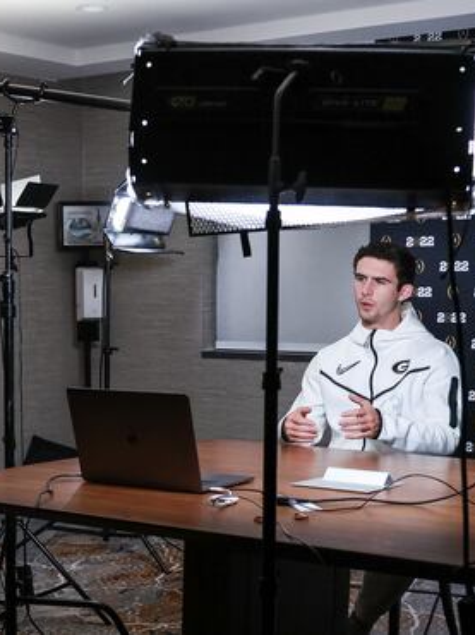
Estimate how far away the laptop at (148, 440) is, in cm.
205.7
